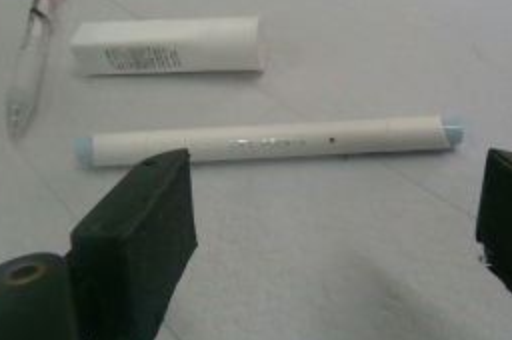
the short white stick-shaped box at <169, 45> grip opening ... 23 millimetres
the short white stick-shaped box at <169, 45> tip-to-tip length ... 89 millimetres
greater camera distance (the short white stick-shaped box at <169, 45>, the long white marker at <269, 143>) ... the short white stick-shaped box
